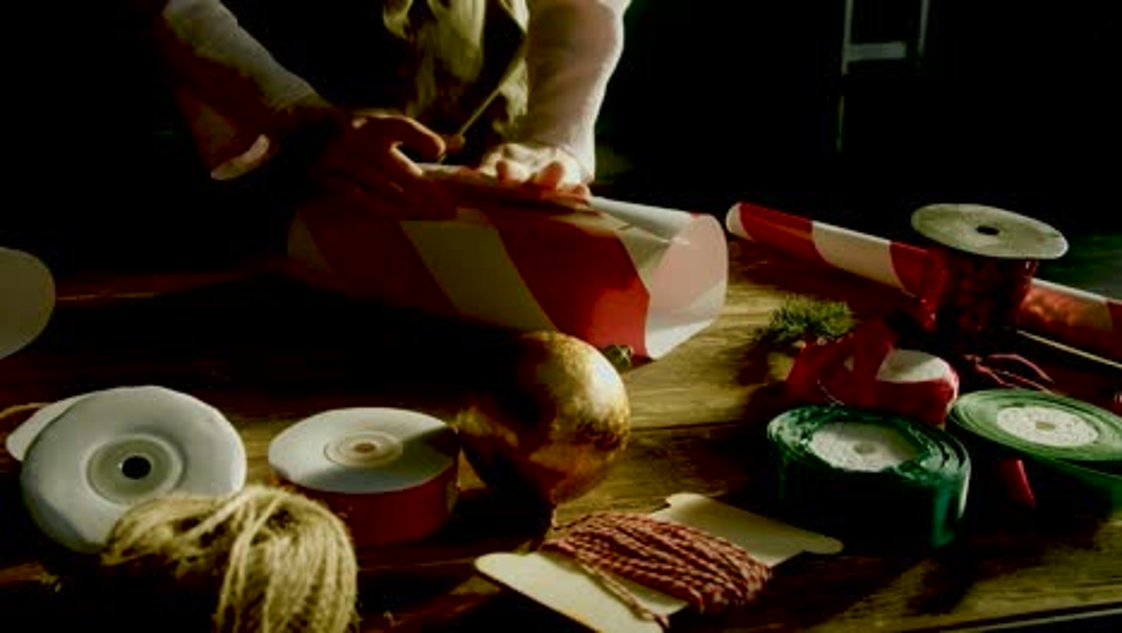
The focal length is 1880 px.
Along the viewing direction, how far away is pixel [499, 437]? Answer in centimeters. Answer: 99.6 cm
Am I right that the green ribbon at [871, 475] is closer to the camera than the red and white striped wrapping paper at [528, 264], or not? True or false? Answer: True
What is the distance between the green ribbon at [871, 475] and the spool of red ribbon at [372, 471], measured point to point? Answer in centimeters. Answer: 26.4 cm
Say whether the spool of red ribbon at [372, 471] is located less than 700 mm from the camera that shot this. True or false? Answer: False
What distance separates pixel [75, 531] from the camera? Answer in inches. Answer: 35.4 in
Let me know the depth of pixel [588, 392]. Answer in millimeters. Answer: 995 mm
